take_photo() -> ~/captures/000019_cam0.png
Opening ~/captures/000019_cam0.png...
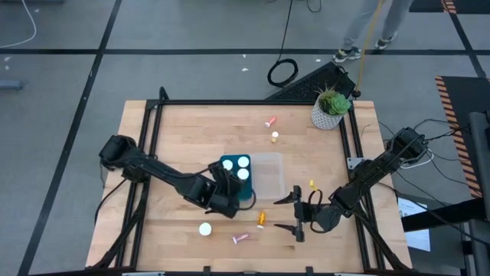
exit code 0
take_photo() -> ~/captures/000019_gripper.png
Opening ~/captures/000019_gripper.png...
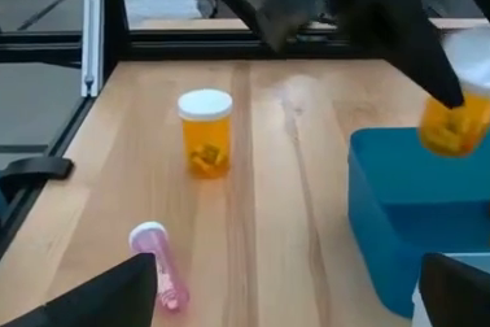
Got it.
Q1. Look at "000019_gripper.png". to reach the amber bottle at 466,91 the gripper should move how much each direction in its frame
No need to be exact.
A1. 99 millimetres right / 32 millimetres up / 118 millimetres forward

